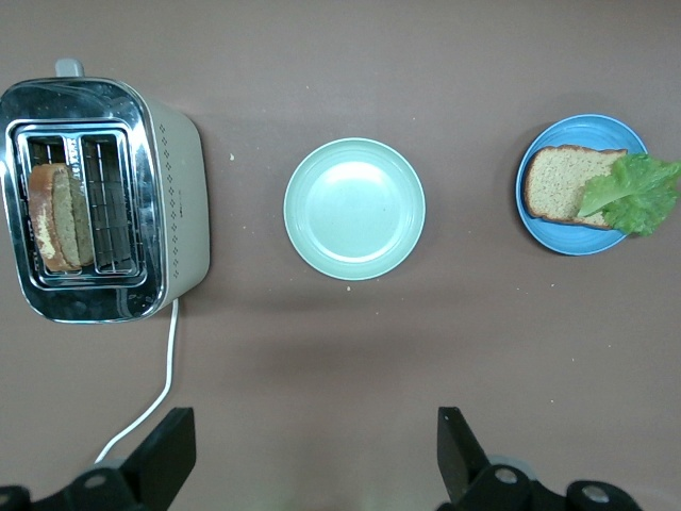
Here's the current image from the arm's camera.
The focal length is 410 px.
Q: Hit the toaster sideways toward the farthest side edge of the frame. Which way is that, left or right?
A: right
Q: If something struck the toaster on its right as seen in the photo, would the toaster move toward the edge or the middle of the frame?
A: the edge
